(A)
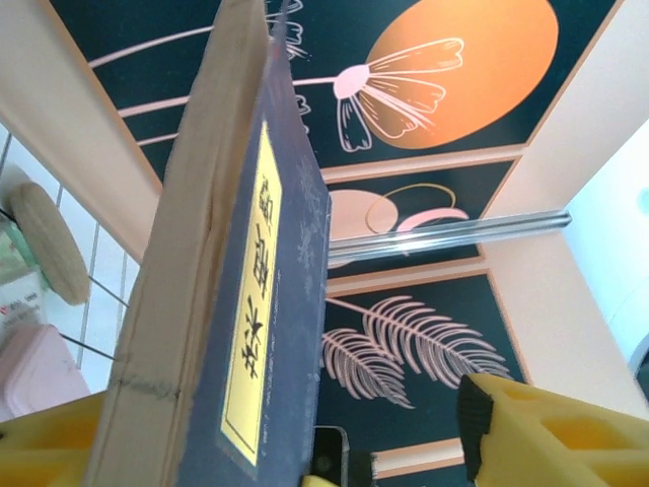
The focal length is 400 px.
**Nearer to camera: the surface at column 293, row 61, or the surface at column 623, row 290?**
the surface at column 293, row 61

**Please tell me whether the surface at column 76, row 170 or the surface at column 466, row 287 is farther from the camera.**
the surface at column 466, row 287

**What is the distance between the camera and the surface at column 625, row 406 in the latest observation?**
around 29.3 in

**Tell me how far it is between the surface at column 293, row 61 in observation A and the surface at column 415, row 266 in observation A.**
around 21.7 in

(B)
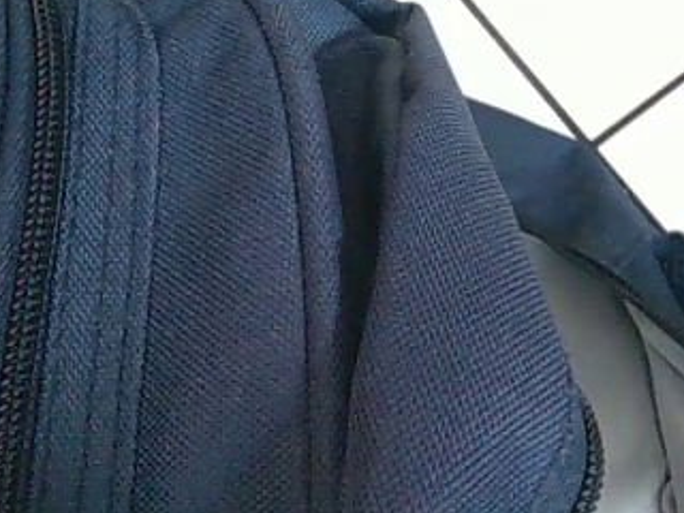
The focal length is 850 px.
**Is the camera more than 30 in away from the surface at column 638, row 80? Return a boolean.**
false

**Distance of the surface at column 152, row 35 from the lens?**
around 5.9 in

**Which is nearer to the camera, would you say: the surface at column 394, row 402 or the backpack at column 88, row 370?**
the surface at column 394, row 402

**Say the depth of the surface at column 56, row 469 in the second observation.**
around 4.7 in

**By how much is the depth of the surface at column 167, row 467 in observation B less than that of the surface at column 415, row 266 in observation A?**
30.6 in

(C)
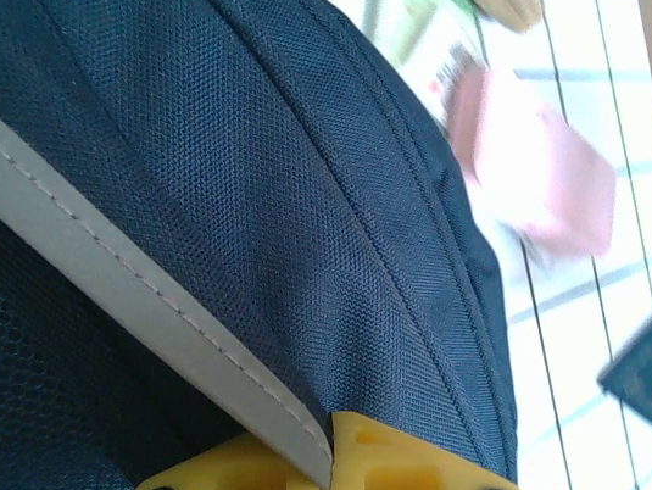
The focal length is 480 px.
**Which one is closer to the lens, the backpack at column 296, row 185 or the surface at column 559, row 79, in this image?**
the backpack at column 296, row 185

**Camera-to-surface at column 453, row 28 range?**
around 13.6 in

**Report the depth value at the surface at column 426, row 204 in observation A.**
around 32.0 in

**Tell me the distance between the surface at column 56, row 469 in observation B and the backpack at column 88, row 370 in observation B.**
around 0.6 in

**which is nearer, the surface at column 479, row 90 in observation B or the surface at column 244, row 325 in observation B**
the surface at column 244, row 325 in observation B

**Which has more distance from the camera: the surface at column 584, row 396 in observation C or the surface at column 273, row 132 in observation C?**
the surface at column 584, row 396 in observation C

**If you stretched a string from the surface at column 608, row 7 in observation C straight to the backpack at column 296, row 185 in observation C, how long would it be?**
around 22.5 in

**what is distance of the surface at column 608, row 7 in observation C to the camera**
around 20.6 in

